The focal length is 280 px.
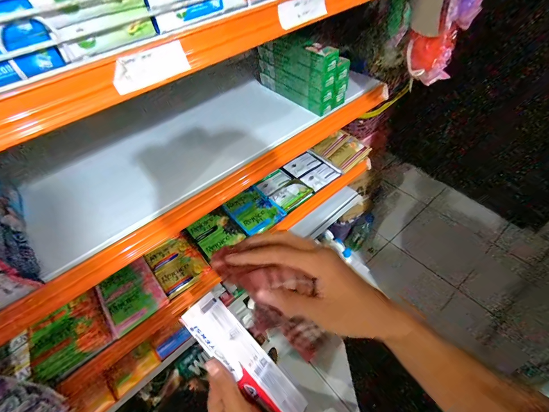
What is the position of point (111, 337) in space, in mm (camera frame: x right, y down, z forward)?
(-271, 217, 461)

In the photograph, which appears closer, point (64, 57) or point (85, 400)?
point (64, 57)

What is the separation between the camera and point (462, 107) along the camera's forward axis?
0.58 metres

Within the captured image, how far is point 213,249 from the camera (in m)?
0.56

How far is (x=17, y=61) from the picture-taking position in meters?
0.22

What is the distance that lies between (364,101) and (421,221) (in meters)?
0.65

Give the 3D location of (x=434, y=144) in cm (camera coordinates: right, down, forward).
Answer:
(41.8, -16.1, 72.5)

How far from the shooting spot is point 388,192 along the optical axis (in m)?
0.99

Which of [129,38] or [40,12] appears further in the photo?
[129,38]

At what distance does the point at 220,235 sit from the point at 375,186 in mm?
638

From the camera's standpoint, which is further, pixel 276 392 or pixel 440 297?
pixel 440 297

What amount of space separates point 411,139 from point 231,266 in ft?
2.29

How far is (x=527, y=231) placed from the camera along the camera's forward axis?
749 millimetres

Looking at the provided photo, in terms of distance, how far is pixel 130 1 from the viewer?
0.25 m

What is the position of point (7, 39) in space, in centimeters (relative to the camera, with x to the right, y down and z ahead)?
(-20.3, -12.7, 21.1)

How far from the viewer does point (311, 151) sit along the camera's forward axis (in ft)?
2.35

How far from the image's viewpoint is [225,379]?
0.30 m

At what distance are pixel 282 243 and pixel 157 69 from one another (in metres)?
0.21

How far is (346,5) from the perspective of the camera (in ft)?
1.53

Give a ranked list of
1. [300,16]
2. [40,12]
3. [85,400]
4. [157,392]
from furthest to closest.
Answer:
1. [157,392]
2. [85,400]
3. [300,16]
4. [40,12]

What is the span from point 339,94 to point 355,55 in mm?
271

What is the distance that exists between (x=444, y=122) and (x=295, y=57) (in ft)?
1.31

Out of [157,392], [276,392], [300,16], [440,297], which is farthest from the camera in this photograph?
[440,297]
